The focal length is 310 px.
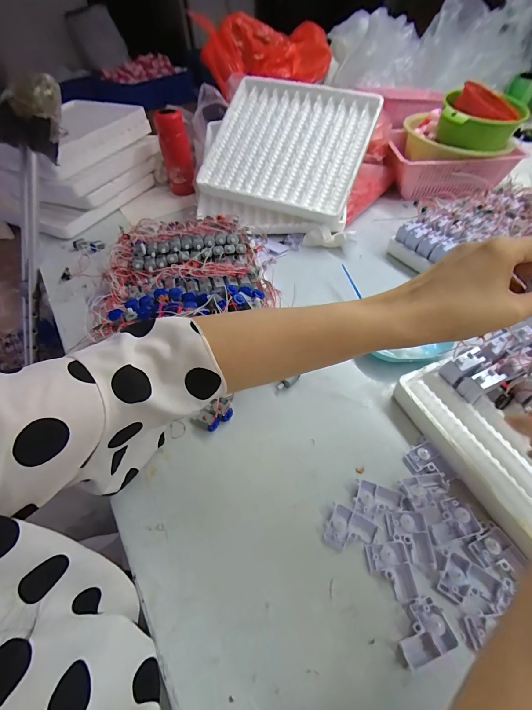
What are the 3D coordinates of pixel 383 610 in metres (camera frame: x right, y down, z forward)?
(0.105, 0.227, 0.280)

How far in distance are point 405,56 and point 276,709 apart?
1386 mm

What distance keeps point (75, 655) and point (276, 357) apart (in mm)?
257

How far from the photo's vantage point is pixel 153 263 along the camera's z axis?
542mm

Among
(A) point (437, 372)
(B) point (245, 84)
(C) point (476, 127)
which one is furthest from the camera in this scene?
(B) point (245, 84)

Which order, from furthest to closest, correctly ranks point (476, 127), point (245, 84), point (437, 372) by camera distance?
point (245, 84) > point (476, 127) > point (437, 372)

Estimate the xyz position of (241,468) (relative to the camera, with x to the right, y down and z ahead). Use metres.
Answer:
(-0.028, 0.133, 0.367)

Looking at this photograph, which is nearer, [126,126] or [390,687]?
[390,687]

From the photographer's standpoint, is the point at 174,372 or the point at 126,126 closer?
the point at 174,372

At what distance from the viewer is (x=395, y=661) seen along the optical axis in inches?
10.13

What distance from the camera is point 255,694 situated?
251 millimetres

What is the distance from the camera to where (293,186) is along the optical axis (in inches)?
25.65

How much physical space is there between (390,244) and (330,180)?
183 mm

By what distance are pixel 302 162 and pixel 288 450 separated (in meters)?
0.589

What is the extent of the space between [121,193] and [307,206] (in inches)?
19.44

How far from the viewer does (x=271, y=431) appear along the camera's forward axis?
1.289 ft

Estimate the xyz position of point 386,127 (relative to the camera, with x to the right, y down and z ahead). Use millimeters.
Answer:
(286, -538, 744)

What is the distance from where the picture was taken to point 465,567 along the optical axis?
288 millimetres

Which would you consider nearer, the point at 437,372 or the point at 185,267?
the point at 437,372

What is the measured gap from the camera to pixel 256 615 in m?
0.283

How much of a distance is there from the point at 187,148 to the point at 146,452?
2.533 feet

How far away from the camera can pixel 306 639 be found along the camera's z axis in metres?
0.271

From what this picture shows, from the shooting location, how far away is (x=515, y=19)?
99.3 centimetres
